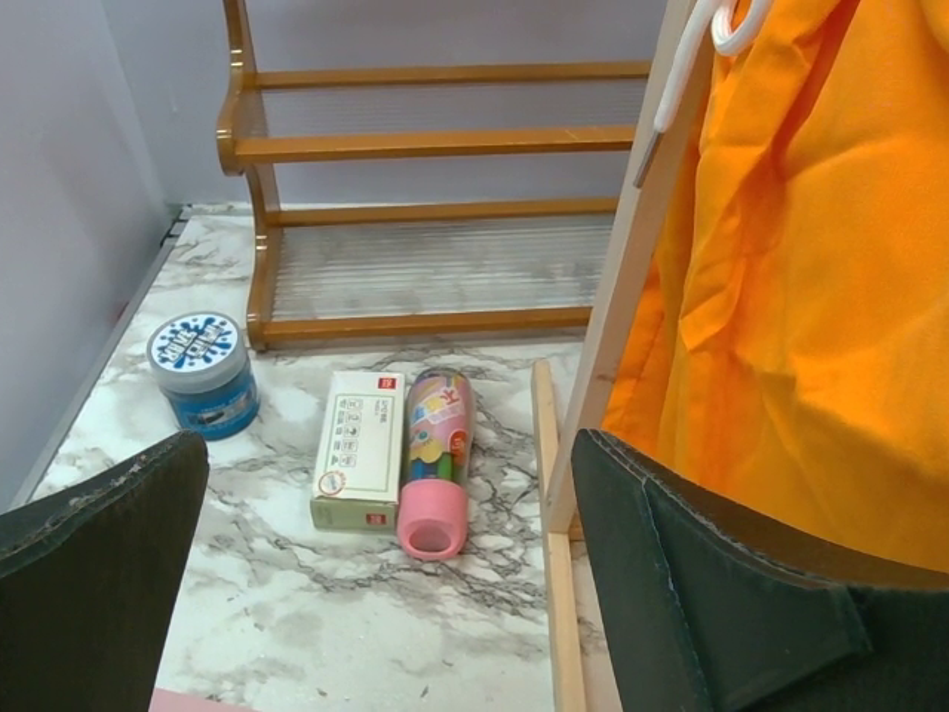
the white drawstring distance along gripper axis: 3.9 inches.
L/R offset to the white drawstring: Right by 3.6 inches.
